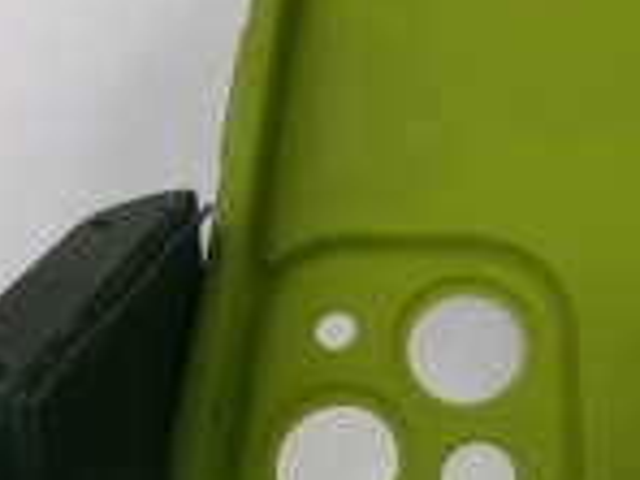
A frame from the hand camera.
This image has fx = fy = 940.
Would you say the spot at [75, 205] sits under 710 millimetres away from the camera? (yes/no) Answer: yes
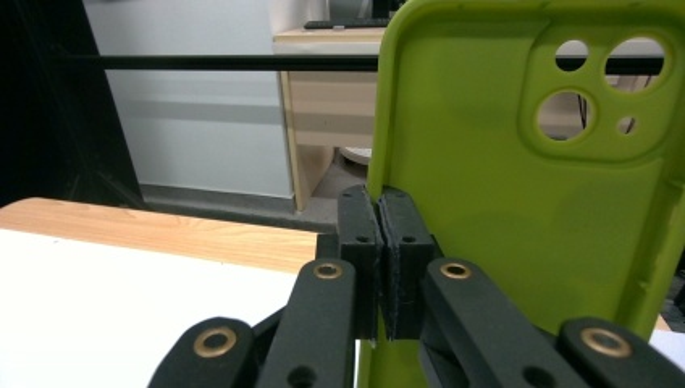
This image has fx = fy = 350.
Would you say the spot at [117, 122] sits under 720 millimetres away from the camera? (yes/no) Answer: no
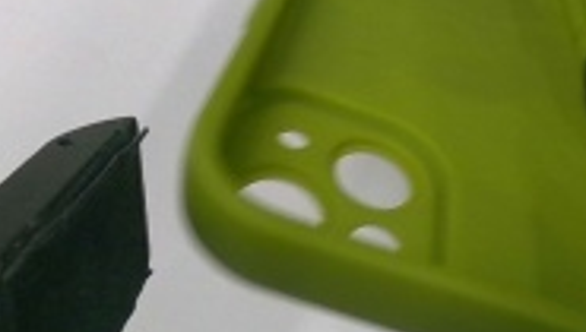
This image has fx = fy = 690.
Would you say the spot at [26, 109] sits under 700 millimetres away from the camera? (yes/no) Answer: yes
